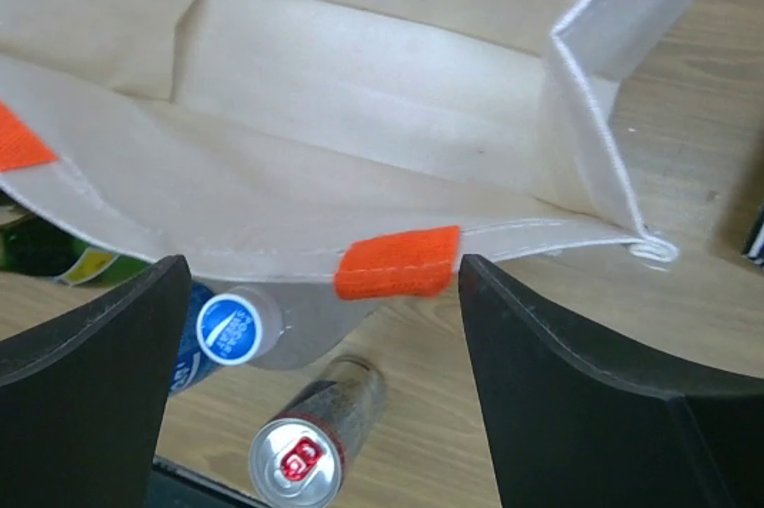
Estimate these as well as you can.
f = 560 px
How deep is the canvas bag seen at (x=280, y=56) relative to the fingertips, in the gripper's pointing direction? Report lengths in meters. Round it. 0.29 metres
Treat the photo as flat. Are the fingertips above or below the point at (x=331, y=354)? Above
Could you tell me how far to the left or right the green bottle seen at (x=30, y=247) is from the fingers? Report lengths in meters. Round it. Left: 0.17 metres
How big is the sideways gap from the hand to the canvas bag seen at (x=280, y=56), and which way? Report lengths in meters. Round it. Left: 0.04 metres
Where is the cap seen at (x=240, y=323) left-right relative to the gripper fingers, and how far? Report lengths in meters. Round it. Left: 0.04 metres
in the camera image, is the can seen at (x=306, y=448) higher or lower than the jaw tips Lower
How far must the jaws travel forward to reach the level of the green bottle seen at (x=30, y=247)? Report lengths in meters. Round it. 0.10 metres
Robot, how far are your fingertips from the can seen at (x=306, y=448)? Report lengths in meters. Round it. 0.19 metres
